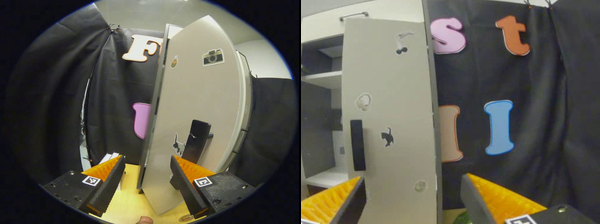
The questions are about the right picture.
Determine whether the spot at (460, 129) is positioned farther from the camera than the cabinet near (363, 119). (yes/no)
yes
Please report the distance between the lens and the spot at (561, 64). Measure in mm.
1011
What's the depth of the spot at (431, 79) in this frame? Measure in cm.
56.8
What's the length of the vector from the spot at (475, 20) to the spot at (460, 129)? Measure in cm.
68.8
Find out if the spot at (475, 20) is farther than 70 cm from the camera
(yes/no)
yes
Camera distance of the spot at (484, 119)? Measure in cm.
96.3
